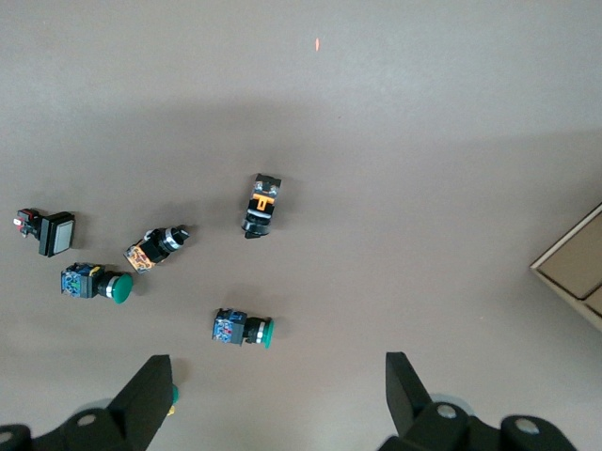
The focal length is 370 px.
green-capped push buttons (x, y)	(244, 329)
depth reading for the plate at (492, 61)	plate not visible
